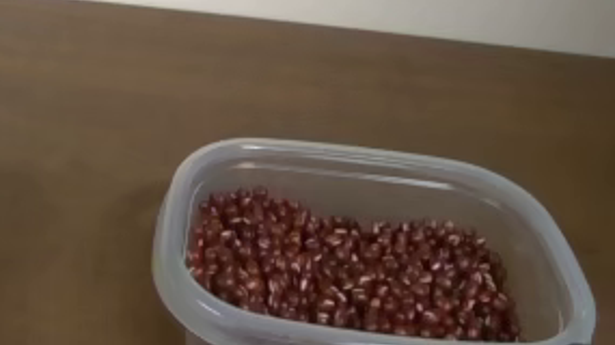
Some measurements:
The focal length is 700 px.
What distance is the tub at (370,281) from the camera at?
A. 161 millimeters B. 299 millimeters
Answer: B
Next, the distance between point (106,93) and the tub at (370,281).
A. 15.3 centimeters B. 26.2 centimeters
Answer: B
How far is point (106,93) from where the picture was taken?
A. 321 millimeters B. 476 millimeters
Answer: B
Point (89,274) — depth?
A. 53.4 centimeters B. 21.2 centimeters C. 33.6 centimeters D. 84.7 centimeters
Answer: C
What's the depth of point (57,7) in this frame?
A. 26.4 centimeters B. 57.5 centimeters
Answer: B
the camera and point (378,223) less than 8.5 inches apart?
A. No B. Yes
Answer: A
